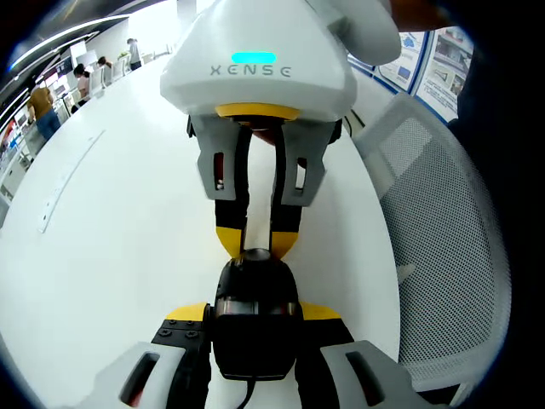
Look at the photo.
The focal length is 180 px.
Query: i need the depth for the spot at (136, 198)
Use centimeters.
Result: I'd estimate 19.7 centimeters.
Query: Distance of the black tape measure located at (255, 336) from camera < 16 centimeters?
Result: Yes
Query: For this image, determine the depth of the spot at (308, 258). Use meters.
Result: 0.177 meters from the camera.
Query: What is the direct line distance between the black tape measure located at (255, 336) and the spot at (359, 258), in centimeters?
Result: It's about 16.0 centimeters.
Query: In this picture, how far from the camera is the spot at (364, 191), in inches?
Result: 9.2 inches or so.
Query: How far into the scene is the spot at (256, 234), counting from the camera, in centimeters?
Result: 18.6 centimeters or so.
